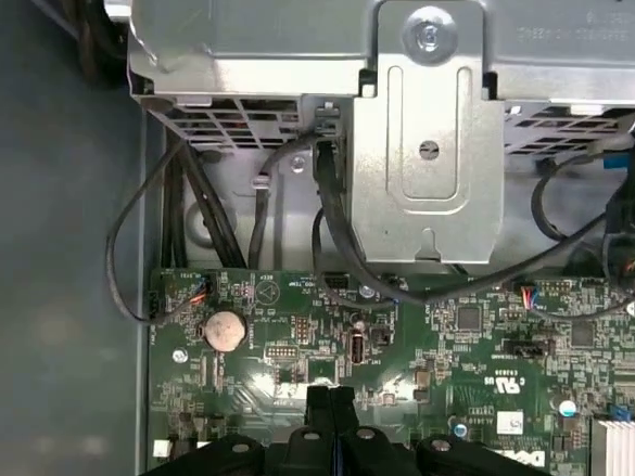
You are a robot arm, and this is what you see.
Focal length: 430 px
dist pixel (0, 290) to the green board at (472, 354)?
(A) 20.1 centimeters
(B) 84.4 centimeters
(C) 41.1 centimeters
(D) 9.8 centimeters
(A) 20.1 centimeters
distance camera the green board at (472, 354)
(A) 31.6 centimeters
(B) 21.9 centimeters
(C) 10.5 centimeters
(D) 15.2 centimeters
(B) 21.9 centimeters
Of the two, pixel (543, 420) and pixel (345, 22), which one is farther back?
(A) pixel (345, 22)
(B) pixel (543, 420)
(B) pixel (543, 420)
